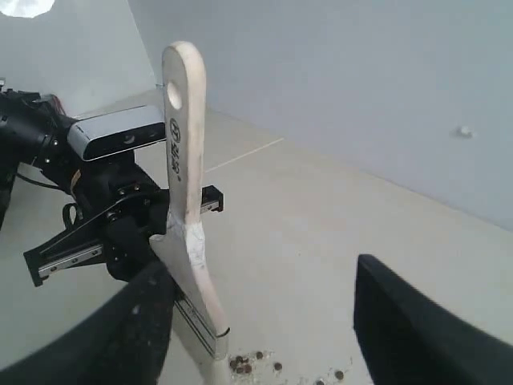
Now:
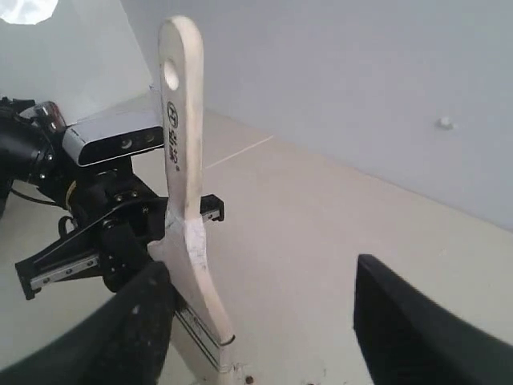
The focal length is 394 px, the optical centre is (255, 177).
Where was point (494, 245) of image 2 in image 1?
[508, 252]
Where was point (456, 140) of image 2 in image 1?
[475, 152]
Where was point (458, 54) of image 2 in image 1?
[485, 71]
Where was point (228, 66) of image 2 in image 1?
[241, 69]
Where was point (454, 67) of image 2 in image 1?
[479, 83]
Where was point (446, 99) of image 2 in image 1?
[469, 113]
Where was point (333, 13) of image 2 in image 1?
[360, 25]
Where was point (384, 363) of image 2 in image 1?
on the gripper
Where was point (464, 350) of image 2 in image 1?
on the gripper
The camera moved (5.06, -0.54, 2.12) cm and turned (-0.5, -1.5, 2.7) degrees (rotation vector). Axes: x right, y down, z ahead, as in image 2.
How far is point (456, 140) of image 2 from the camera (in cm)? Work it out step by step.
Same point in image 1: (475, 152)
Lens distortion: small
With the camera's turn undone = (475, 152) rotated by (0.5, 1.5, -2.7) degrees = (487, 137)
Disparity in x = 487 - 456 = 31 px
Pixels from centre = 487 - 255 = 232 px
Depth = (focal length * move right - pixels from centre * move ahead) / disparity = (394 * 5.06 - 232 * 2.12) / 31 = (1993.64 - 491.84) / 31 = 1501.8 / 31 = 48.4 cm
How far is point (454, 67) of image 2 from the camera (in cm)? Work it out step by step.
Same point in image 1: (479, 83)
Lens distortion: small
With the camera's turn undone = (479, 83) rotated by (0.5, 1.5, -2.7) degrees = (489, 67)
Disparity in x = 489 - 454 = 35 px
Pixels from centre = 489 - 255 = 234 px
Depth = (focal length * move right - pixels from centre * move ahead) / disparity = (394 * 5.06 - 234 * 2.12) / 35 = (1993.64 - 496.08) / 35 = 1497.56 / 35 = 42.8 cm
